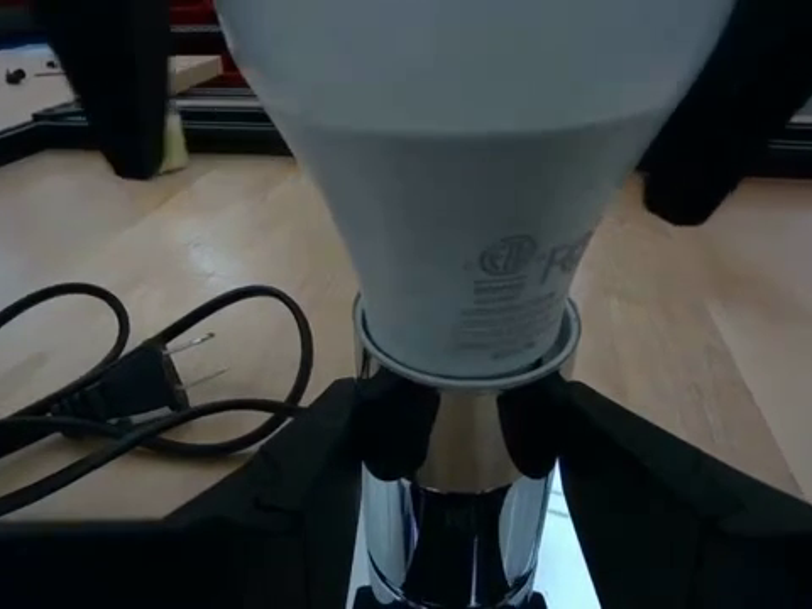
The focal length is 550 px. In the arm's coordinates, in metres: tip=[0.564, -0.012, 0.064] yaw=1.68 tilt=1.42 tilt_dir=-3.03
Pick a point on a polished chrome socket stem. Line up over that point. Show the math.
Polished chrome socket stem: pixel (457, 508)
Spot straight below the gripper: (448, 581)
Gap right in the image ~ -0.002 m
Gap up in the image ~ -0.019 m, ignoring height (the point only appears above the landing spot because of the viewpoint)
Image right, in the arm's axes = (cos(yaw), sin(yaw)) = (cos(1.68), sin(1.68)) = (-0.109, 0.994)
Image up, in the arm's axes = (-sin(yaw), cos(yaw)) = (-0.994, -0.109)
Move = gap right * image right + gap up * image up = -0.002 * (-0.109, 0.994) + (-0.019) * (-0.994, -0.109) = (0.019, 0.000) m
Target = tip + move = (0.564, -0.012) + (0.019, 0.000) = (0.583, -0.012) m
Distance to move = sqrt(0.019**2 + 0.000**2) = 0.019 m
Lined up before moving (within 0.02 m)? 0.019 < 0.02, so yes
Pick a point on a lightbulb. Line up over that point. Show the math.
Lightbulb: pixel (477, 203)
Spot straight below the gripper: (448, 581)
Gap right in the image ~ -0.003 m
Gap up in the image ~ -0.030 m, ignoring height (the point only appears above the landing spot because of the viewpoint)
Image right, in the arm's axes = (cos(yaw), sin(yaw)) = (cos(1.68), sin(1.68)) = (-0.109, 0.994)
Image up, in the arm's axes = (-sin(yaw), cos(yaw)) = (-0.994, -0.109)
Move = gap right * image right + gap up * image up = -0.003 * (-0.109, 0.994) + (-0.030) * (-0.994, -0.109) = (0.030, 0.000) m
Target = tip + move = (0.564, -0.012) + (0.030, 0.000) = (0.594, -0.012) m
Distance to move = sqrt(0.030**2 + 0.000**2) = 0.030 m
Lined up before moving (within 0.02 m)? 0.030 >= 0.02, so no
